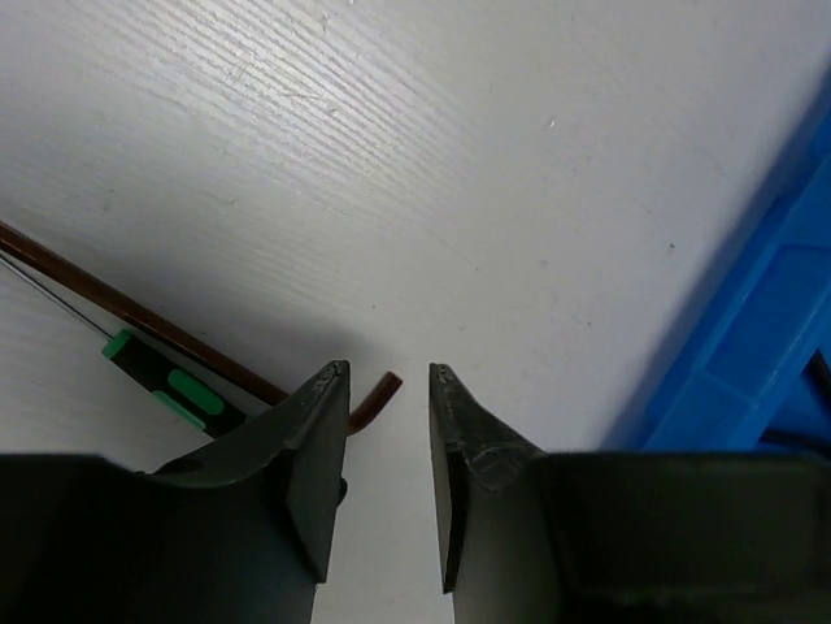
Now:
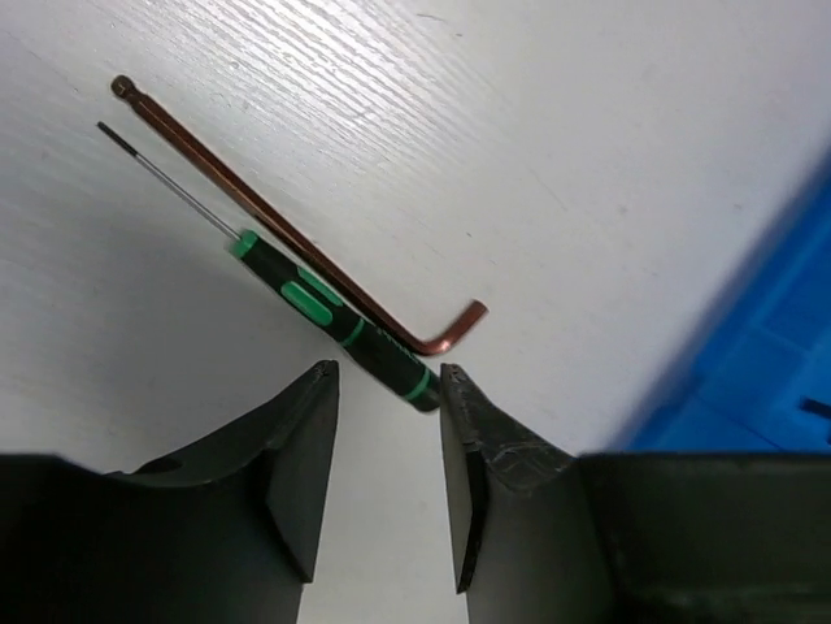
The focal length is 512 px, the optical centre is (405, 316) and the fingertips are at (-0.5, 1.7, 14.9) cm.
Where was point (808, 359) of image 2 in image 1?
[753, 406]
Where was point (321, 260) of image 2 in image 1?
[204, 355]
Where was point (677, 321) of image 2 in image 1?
[621, 370]
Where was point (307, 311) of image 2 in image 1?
[188, 406]
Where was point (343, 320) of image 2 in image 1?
[233, 413]
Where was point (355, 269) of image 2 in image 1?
[249, 356]
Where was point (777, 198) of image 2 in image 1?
[716, 231]
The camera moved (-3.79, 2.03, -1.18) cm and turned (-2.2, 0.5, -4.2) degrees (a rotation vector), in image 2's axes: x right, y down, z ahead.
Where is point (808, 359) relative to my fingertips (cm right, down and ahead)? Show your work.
In image 1: (753, 406)
Lens distortion: small
Without the rotation = (753, 406) rotated by (2.2, -0.5, 4.2) degrees = (737, 410)
Disparity in x = 737 − 808 = -71 px
Pixels from centre = 737 − 405 = 332 px
Depth = (focal length × move right − pixels from centre × move ahead) / disparity = (512 × (-3.79) − 332 × (-1.18)) / (-71) = (-1940.48 − (-391.76)) / (-71) = -1548.72 / (-71) = 21.8 cm
Right of the camera ≈ 17.4 cm
Down from the camera ≈ 1.8 cm
From the fingertips = (right, down, depth) − fingertips = (17.4, 1.8, 21.8) − (-0.5, 1.7, 14.9) = (17.9, 0.1, 6.9) cm
Between the fingers? no
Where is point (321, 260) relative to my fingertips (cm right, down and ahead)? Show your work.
In image 1: (204, 355)
Lens distortion: small
Without the rotation = (204, 355) rotated by (2.2, -0.5, 4.2) degrees = (198, 320)
Disparity in x = 198 − 321 = -123 px
Pixels from centre = 198 − 405 = -207 px
Depth = (focal length × move right − pixels from centre × move ahead) / disparity = (512 × (-3.79) − (-207) × (-1.18)) / (-123) = (-1940.48 − 244.26) / (-123) = -2184.74 / (-123) = 17.8 cm
Right of the camera = (x − centre x) × depth / focal length = (321 − 405) × 17.8 / 512 = -2.9 cm
Down from the camera = (y − centre y) × depth / focal length = (260 − 316) × 17.8 / 512 = -1.9 cm
From the fingertips = (right, down, depth) − fingertips = (-2.9, -1.9, 17.8) − (-0.5, 1.7, 14.9) = (-2.4, -3.6, 2.9) cm
Between the fingers? no
